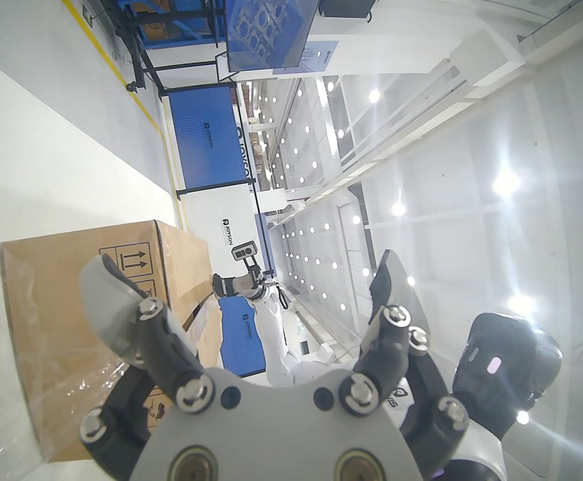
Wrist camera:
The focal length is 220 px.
The camera is separated from the point at (270, 176) by 619 centimetres.
The straight-line distance between the point at (390, 264) and the point at (307, 329) is 707 centimetres.
Seen from the camera, the point at (156, 109) lies at a depth of 291 centimetres.
The photo places the point at (346, 50) at a depth of 288 centimetres.
The point at (179, 152) sits 320 centimetres from the camera.
The camera's distance to the point at (289, 180) comes out to 649 centimetres.
Looking through the camera, the point at (390, 264) is about 10 centimetres away.
Between the point at (289, 180) and the point at (270, 176), the distance is 65 centimetres.
